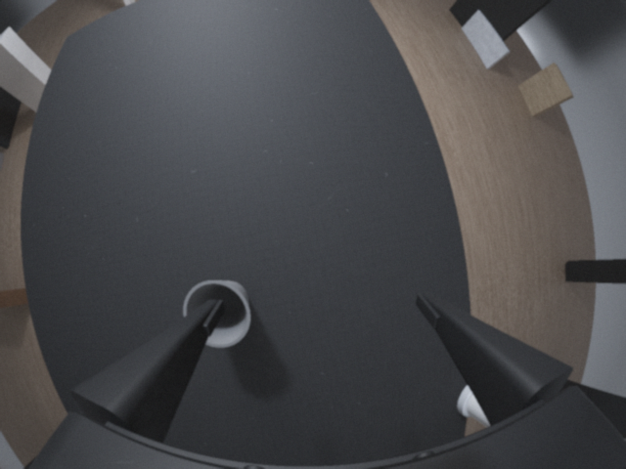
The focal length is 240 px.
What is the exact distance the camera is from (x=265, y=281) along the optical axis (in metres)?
0.291

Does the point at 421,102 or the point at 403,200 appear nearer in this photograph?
the point at 403,200

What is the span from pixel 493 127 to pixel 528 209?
0.756 meters

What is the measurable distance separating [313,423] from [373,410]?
0.308 feet

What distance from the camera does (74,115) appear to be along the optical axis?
25.1cm

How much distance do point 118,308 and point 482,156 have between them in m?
2.029

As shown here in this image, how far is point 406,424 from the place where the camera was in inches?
12.07

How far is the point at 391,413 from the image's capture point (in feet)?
0.997

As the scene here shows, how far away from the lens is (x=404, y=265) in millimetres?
323

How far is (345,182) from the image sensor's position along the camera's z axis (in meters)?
0.318

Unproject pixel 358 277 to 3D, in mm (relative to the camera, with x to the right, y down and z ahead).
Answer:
(59, 57, 311)

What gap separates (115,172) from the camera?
0.265 m

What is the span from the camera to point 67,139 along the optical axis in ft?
0.810

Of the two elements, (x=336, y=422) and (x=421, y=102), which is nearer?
(x=336, y=422)

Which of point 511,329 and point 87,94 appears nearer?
point 87,94

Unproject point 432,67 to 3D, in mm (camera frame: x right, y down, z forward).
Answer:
(936, -1303, 1425)

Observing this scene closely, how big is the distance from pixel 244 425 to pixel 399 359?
251 mm
